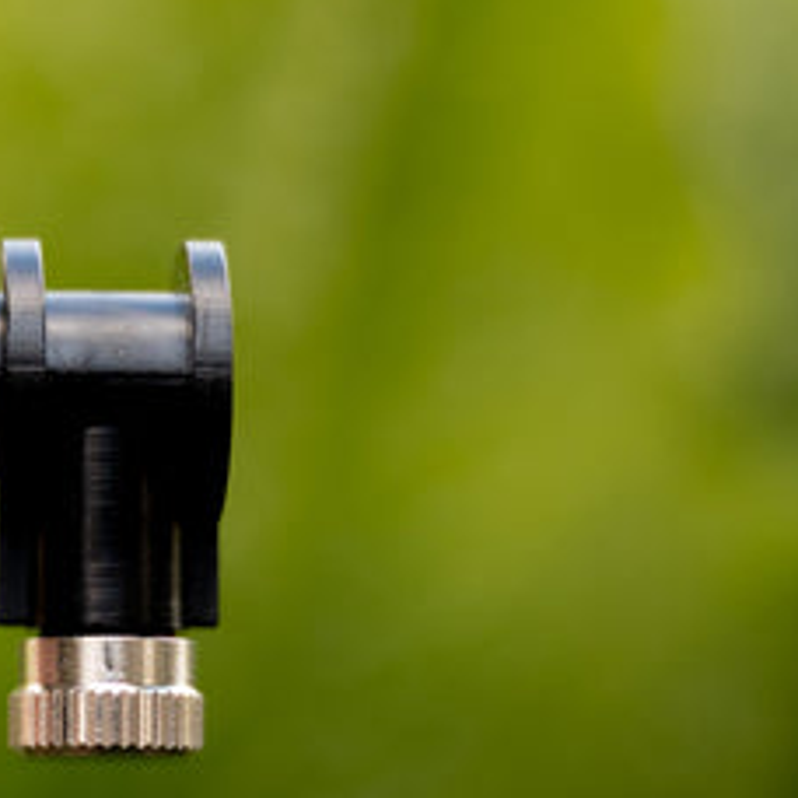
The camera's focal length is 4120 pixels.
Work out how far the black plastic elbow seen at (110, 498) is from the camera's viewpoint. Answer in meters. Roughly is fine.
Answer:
Approximately 0.20 m.
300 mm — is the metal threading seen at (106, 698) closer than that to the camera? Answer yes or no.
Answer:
Yes.
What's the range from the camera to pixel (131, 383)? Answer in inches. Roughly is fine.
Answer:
Approximately 8 in.
